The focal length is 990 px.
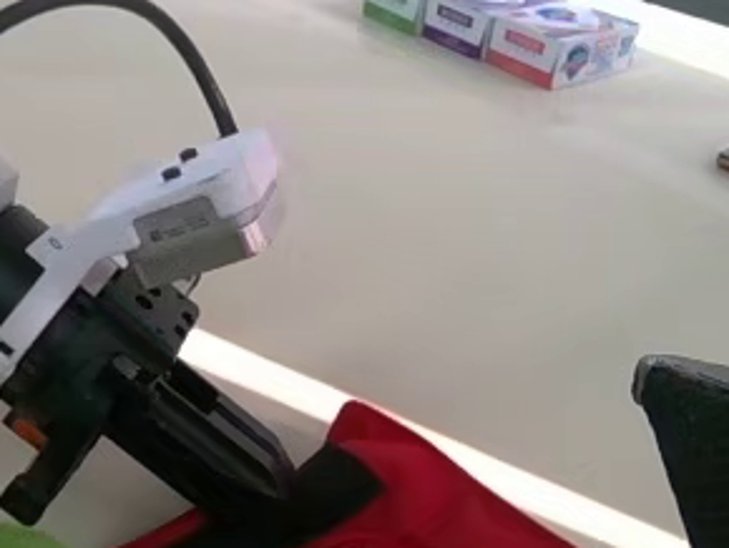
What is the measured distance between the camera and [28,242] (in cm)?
28.1

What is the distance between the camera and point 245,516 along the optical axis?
30.4 centimetres

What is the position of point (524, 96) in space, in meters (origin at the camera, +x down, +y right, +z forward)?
(-0.116, 0.103, 0.683)

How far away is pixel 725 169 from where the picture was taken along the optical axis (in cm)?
62.0

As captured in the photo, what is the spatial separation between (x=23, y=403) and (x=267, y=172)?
0.317ft

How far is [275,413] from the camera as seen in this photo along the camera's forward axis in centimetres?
35.1

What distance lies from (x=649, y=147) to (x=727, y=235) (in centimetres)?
10.7

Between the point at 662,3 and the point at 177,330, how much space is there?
708 mm

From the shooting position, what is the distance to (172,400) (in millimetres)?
293

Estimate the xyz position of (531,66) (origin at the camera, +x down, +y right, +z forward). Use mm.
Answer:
(-140, 111, 702)

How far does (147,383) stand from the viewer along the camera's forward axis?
0.284m

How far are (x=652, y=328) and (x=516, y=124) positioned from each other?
22.6cm

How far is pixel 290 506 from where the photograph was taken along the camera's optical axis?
1.007 feet

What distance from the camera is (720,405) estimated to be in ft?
0.303

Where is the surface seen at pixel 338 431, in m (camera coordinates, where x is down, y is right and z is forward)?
(0.055, -0.009, 0.342)

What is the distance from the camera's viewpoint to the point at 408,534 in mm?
310

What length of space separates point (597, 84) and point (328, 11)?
0.686ft

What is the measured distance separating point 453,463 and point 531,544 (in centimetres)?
3.8
